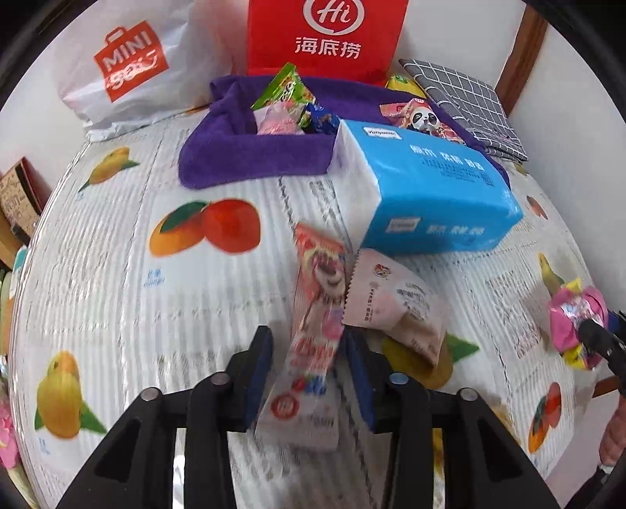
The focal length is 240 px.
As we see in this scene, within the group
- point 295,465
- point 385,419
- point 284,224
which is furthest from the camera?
point 284,224

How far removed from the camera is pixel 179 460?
0.271ft

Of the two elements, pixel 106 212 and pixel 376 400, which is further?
pixel 106 212

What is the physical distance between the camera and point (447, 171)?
0.428 ft

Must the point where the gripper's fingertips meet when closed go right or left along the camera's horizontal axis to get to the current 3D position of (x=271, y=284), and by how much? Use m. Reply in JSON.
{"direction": "left", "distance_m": 0.021}

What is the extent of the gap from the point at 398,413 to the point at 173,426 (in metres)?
0.076

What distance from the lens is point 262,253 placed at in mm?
152

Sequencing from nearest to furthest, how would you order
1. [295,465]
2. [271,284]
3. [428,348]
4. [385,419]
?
[385,419] < [295,465] < [428,348] < [271,284]

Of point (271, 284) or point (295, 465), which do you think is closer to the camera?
point (295, 465)

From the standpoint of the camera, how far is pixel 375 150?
12.9cm

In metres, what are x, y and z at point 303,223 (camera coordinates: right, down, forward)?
(-0.003, -0.035, 0.169)

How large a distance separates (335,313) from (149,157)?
0.243m

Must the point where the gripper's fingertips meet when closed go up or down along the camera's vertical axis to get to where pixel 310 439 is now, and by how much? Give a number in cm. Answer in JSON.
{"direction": "down", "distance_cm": 4.7}

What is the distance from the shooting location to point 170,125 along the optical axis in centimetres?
22.8

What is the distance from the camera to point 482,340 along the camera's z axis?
0.449 ft

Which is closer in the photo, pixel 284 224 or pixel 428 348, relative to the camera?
pixel 428 348

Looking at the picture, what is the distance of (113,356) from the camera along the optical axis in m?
0.104

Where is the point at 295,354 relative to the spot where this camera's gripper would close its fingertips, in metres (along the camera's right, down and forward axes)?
(-0.005, 0.003, -0.023)

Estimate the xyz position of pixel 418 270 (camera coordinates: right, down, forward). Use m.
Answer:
(0.079, -0.001, 0.160)

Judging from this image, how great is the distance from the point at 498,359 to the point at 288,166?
22.5 cm

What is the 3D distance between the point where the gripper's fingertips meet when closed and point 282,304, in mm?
23

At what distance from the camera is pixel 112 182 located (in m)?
0.172

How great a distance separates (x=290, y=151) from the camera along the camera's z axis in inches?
6.77

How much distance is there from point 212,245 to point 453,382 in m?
0.179

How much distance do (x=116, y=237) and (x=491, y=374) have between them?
0.982 feet

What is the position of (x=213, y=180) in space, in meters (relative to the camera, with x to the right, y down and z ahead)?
(-0.076, -0.073, 0.172)

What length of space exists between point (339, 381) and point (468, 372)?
90mm
